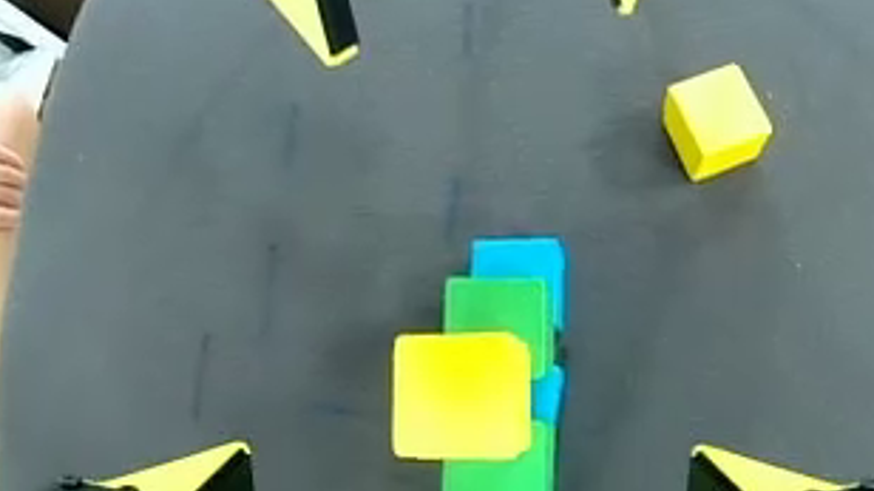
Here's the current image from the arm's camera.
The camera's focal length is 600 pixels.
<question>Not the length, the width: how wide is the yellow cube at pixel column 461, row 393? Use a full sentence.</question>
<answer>The physical width of the yellow cube at pixel column 461, row 393 comes out to 3.3 cm.</answer>
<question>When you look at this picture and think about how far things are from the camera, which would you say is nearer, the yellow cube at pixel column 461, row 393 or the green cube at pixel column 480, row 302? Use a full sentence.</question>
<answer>Comparing the yellow cube at pixel column 461, row 393 with the green cube at pixel column 480, row 302, the nearer to the camera is the yellow cube.</answer>
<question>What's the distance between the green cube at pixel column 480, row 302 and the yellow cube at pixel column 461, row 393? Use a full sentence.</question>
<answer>Going straight from the green cube at pixel column 480, row 302 to the yellow cube at pixel column 461, row 393 covers 4.0 cm.</answer>
